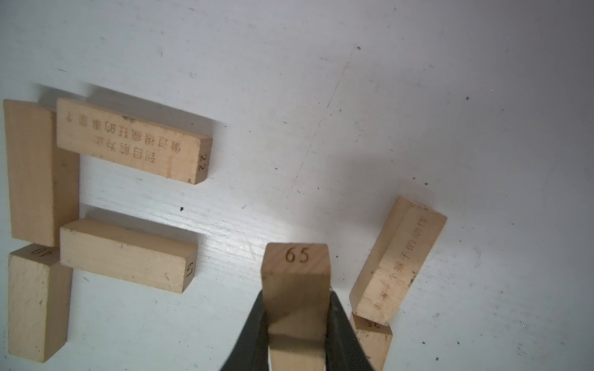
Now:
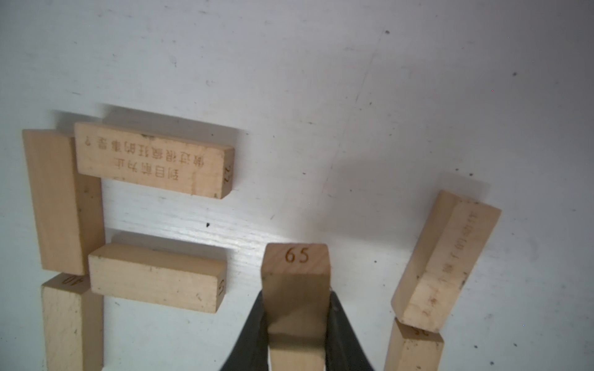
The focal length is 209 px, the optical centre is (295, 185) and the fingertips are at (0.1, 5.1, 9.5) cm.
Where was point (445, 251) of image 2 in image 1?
[396, 250]
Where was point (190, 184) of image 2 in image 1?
[166, 168]
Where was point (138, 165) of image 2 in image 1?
[117, 145]
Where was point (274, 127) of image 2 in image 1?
[251, 123]
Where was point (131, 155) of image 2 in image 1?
[111, 135]
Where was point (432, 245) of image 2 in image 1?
[386, 244]
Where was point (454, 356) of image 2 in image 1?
[404, 350]
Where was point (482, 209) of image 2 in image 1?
[430, 214]
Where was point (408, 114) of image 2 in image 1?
[374, 123]
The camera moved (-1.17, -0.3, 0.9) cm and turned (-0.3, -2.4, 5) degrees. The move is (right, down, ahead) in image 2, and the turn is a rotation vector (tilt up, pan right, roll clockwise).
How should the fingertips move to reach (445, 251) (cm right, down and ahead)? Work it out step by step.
In image 1: (396, 250)
Lens distortion: small
Corrected for the turn = (396, 250) rotated by (0.3, 2.4, -5) degrees = (412, 241)
Shift in x = 412 - 445 = -33 px
Pixels from centre = 412 - 295 = 117 px
Depth = (focal length * move right - pixels from centre * move ahead) / shift = (209 * (-1.17) - 117 * 0.9) / (-33) = (-244.53 - 105.3) / (-33) = -349.83 / (-33) = 10.6 cm
Right of the camera = (x - centre x) * depth / focal length = (445 - 295) * 10.6 / 209 = 7.6 cm
Down from the camera = (y - centre y) * depth / focal length = (251 - 185) * 10.6 / 209 = 3.3 cm
From the fingertips = (right, down, depth) - fingertips = (7.6, 3.3, 10.6) - (0.1, 5.1, 9.5) = (7.5, -1.8, 1.1) cm
Is that point where the fingertips would close? no
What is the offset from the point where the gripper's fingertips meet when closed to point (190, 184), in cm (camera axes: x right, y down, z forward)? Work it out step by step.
In image 1: (166, 168)
Lens distortion: small
Corrected for the turn = (166, 168) rotated by (0.3, 2.4, -5) degrees = (177, 178)
Shift in x = 177 - 190 = -13 px
Pixels from centre = 177 - 295 = -118 px
Depth = (focal length * move right - pixels from centre * move ahead) / shift = (209 * (-1.17) - (-118) * 0.9) / (-13) = (-244.53 - (-106.2)) / (-13) = -138.33 / (-13) = 10.6 cm
Right of the camera = (x - centre x) * depth / focal length = (190 - 295) * 10.6 / 209 = -5.3 cm
Down from the camera = (y - centre y) * depth / focal length = (184 - 185) * 10.6 / 209 = -0.1 cm
From the fingertips = (right, down, depth) - fingertips = (-5.3, -0.1, 10.6) - (0.1, 5.1, 9.5) = (-5.4, -5.2, 1.1) cm
Is that point where the fingertips would close? no
